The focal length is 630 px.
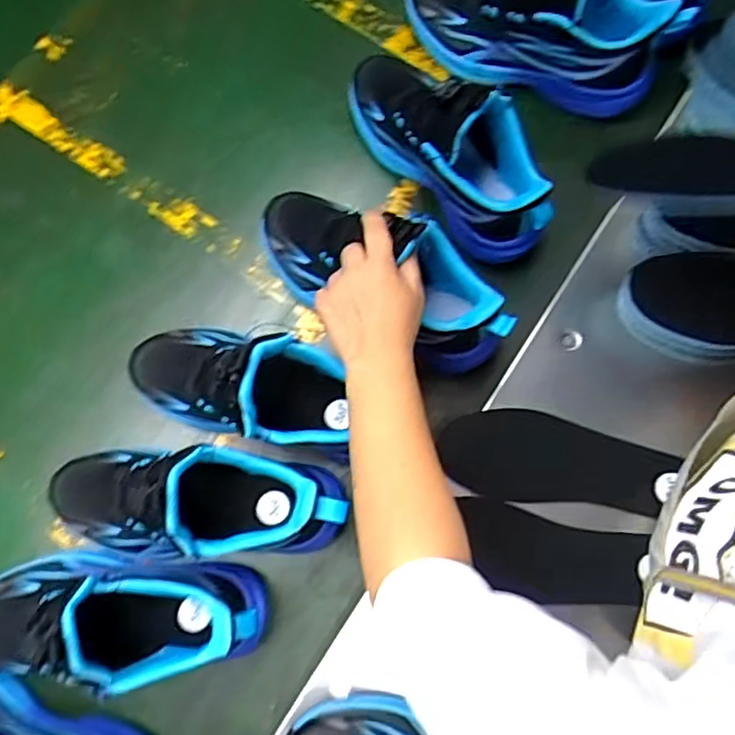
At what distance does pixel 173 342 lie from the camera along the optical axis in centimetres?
56.5

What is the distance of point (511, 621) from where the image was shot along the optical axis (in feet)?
1.749

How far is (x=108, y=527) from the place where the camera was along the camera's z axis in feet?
1.736

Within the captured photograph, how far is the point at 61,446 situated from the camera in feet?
1.954

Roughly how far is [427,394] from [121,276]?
331mm

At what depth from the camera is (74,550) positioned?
21.86 inches

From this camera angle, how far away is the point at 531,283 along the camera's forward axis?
641 millimetres

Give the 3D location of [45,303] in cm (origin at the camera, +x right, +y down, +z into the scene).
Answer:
(-32.0, -6.4, 63.1)

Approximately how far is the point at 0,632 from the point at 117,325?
286 mm

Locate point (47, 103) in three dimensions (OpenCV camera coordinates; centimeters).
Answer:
(-34.2, -28.2, 67.8)

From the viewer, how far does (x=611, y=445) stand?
0.559m

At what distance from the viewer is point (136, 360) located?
1.841 ft

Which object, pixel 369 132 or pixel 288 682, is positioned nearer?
pixel 288 682

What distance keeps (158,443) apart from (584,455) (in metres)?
0.389

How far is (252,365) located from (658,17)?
471mm

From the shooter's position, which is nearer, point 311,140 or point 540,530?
point 540,530

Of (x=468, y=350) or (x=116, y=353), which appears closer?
(x=468, y=350)

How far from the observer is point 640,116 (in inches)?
24.95

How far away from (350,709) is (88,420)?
349mm

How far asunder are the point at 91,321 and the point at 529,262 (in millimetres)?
439

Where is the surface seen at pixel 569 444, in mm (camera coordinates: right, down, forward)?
(178, 68, 560)
